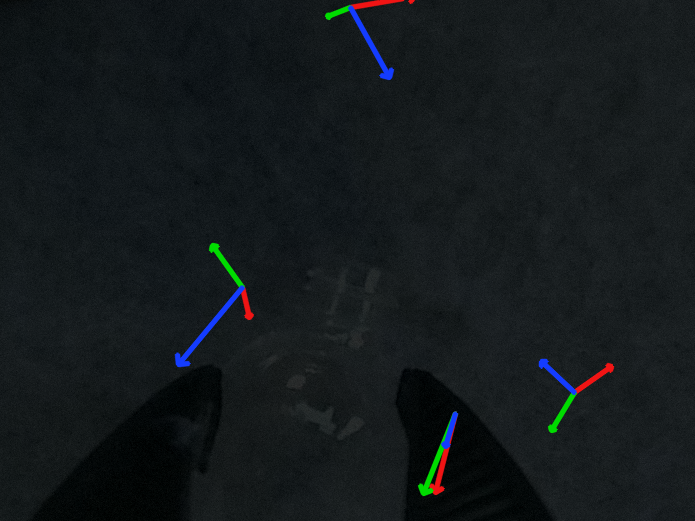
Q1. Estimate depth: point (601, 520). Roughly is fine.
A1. Approx. 159 millimeters

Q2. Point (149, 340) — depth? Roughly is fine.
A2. Approx. 136 millimeters

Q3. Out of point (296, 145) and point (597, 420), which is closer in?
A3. Point (296, 145)

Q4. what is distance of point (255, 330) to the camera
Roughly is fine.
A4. Approx. 137 millimeters

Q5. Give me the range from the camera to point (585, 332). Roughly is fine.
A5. Approx. 144 millimeters

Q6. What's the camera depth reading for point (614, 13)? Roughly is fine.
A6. Approx. 125 millimeters

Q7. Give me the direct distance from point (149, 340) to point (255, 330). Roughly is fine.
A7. Approx. 22 millimeters

